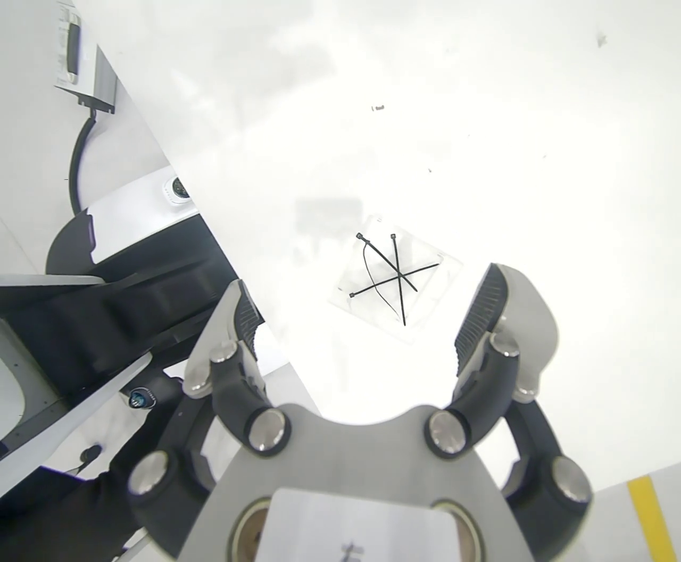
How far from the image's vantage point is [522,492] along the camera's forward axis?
0.060m

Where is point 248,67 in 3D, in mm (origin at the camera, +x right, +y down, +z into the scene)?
(-104, -182, 221)

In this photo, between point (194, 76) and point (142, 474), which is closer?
point (142, 474)

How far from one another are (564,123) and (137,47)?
0.403 metres

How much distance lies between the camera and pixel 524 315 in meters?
0.082

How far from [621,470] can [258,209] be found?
52.0cm

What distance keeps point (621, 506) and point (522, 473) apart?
1.839 m

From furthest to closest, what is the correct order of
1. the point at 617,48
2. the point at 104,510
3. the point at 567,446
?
the point at 104,510 → the point at 567,446 → the point at 617,48

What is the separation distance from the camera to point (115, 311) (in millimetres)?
492

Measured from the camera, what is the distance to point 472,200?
0.779ft

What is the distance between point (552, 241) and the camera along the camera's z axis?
242mm

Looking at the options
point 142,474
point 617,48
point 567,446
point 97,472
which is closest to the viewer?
point 142,474

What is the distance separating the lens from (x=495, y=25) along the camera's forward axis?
21.1cm

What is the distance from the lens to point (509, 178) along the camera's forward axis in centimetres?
23.3

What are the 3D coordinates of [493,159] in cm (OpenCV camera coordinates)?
(12.9, -10.0, 23.0)

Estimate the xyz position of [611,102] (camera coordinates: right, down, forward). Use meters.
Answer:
(0.231, -0.148, 0.218)

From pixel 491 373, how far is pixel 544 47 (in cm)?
29.5

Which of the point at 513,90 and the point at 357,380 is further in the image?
the point at 357,380

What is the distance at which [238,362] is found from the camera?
0.261 ft

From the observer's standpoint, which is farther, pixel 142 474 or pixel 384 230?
pixel 384 230

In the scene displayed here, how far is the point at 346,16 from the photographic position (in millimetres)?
213

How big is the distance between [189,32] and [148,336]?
57.8 centimetres

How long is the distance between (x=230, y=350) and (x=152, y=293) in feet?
2.062
